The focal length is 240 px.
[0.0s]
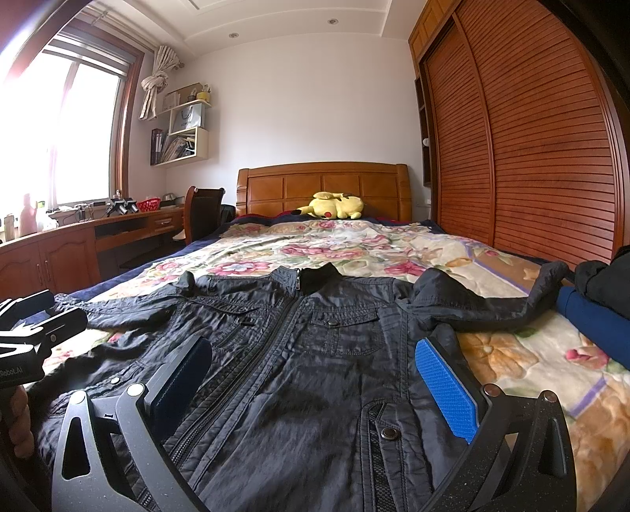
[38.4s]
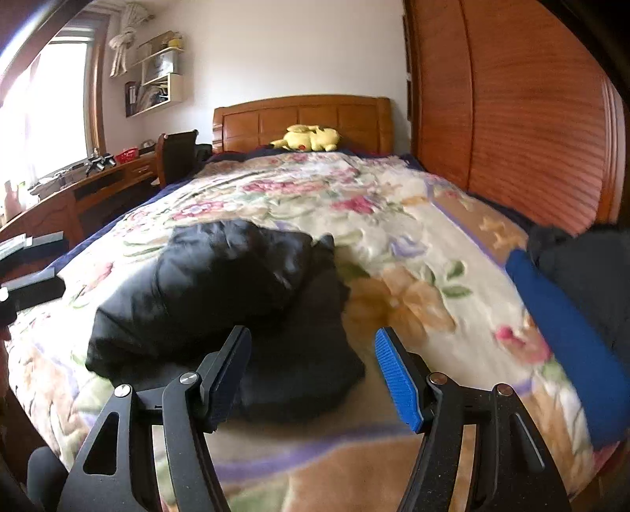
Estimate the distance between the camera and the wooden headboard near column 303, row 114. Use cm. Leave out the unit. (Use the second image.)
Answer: 157.7
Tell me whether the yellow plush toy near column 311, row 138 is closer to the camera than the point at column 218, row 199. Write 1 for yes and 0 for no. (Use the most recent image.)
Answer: 0
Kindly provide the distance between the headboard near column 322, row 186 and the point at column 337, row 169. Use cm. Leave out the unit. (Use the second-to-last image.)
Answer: 17.9
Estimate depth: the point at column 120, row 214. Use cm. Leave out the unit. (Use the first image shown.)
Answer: 118.9
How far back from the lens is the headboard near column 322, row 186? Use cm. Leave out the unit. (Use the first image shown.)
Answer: 180.3
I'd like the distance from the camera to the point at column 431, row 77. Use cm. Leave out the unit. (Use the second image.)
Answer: 94.5
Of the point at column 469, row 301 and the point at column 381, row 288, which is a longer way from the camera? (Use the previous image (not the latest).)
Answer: point at column 381, row 288
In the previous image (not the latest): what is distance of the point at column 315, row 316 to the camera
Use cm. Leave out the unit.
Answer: 38.5
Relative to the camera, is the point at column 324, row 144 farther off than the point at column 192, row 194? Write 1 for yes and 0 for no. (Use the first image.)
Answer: 1
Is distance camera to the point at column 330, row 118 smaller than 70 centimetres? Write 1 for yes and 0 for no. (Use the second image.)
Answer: 0
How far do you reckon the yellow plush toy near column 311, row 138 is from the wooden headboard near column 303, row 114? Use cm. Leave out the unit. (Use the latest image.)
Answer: 30.5
